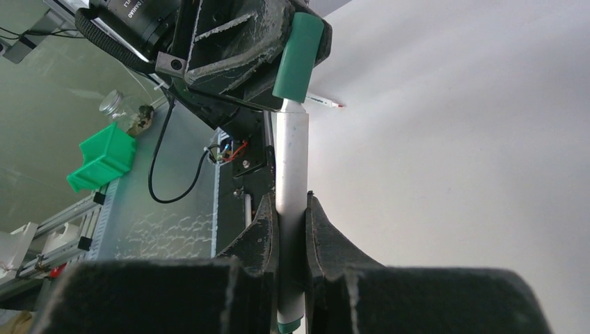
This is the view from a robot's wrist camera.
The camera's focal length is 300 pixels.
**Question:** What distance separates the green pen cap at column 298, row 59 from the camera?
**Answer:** About 10.8 cm.

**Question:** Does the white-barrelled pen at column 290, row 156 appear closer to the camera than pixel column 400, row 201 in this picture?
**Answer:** Yes.

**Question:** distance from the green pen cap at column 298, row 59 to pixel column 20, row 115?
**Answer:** About 239.5 cm.

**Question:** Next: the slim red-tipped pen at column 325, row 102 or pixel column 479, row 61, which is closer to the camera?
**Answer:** Pixel column 479, row 61.

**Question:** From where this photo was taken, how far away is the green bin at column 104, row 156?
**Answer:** About 71.3 cm.

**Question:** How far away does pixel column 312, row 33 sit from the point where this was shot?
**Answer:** About 10.7 cm.

